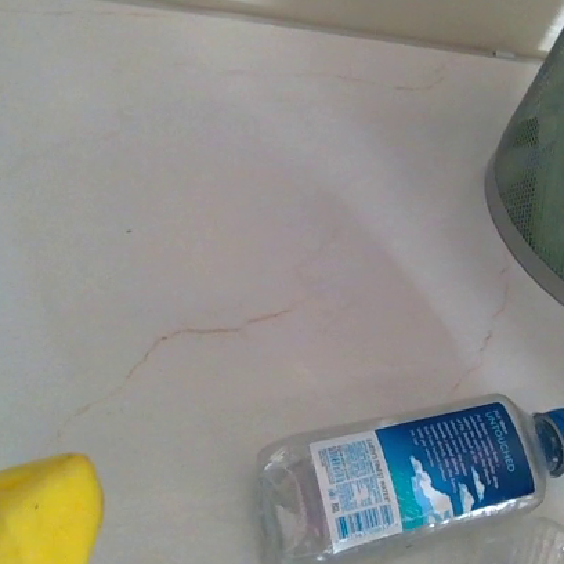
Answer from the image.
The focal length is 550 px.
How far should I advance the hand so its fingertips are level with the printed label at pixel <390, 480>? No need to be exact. About 9cm
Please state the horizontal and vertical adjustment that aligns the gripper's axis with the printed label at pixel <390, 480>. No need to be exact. 1cm right / 9cm down
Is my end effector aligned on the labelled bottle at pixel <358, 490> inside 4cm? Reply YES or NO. NO
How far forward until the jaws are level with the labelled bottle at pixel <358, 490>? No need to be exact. About 8cm
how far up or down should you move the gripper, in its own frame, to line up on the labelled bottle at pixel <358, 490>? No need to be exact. 9cm down
